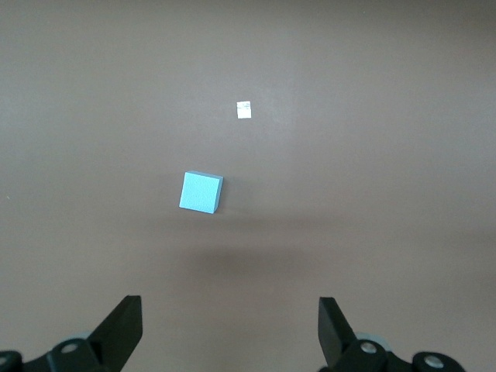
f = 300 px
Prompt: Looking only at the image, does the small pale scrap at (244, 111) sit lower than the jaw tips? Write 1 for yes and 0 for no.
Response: 0.

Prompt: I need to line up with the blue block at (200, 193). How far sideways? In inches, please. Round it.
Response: Should be 3 in to the left.

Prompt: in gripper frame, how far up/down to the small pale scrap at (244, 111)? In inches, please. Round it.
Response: You'd move 7 in up.

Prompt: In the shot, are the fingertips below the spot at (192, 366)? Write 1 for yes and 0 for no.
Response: 0.

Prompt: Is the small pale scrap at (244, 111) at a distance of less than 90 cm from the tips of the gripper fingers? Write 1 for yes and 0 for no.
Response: 1

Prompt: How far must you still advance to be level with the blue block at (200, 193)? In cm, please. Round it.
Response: About 35 cm along the axis.

